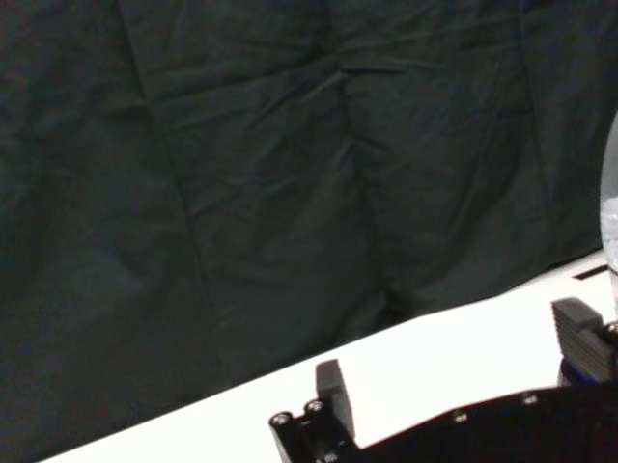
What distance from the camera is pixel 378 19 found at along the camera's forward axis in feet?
1.659

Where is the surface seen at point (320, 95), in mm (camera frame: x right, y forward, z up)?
(4, 509, 128)

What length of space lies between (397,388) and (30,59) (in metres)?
0.366

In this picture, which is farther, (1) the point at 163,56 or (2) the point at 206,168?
(2) the point at 206,168

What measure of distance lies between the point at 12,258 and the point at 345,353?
292 mm

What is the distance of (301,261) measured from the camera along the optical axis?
535 mm

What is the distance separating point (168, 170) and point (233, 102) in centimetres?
7.6

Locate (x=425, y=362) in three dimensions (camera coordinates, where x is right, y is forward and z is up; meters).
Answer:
(0.092, 0.489, -0.101)

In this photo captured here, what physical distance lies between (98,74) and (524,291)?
0.433m

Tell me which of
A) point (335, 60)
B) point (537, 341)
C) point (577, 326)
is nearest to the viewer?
point (577, 326)

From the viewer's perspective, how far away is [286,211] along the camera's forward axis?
51.6cm

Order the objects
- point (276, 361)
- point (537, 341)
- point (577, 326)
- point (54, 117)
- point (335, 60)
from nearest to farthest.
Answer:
1. point (577, 326)
2. point (54, 117)
3. point (537, 341)
4. point (335, 60)
5. point (276, 361)

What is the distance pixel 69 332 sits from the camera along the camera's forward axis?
47.5 cm

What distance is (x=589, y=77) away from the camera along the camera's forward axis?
1.861ft

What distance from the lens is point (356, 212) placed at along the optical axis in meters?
0.553

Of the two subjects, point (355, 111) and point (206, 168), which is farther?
point (355, 111)

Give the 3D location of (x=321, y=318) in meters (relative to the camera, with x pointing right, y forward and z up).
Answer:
(0.005, 0.559, -0.074)

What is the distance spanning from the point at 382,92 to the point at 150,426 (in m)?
0.357

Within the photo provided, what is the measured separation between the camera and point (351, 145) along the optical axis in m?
0.536

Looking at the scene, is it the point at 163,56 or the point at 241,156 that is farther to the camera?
the point at 241,156

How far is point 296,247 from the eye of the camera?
0.529 meters

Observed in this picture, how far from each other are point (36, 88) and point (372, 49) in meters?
0.273

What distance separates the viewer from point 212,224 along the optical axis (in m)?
0.491
